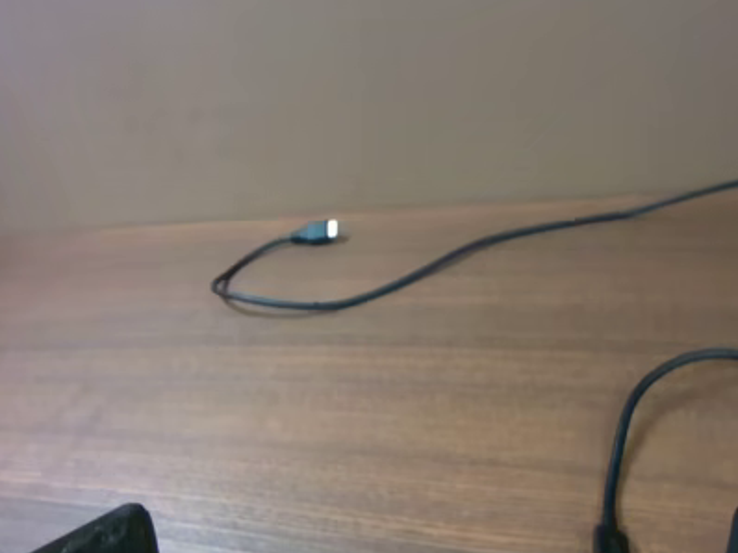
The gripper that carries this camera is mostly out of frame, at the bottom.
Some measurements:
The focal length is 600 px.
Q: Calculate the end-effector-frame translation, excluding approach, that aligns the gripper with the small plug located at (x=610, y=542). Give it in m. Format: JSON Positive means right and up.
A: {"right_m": 0.069, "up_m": -0.126}
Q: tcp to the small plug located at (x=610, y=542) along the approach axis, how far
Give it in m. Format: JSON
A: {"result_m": 0.124}
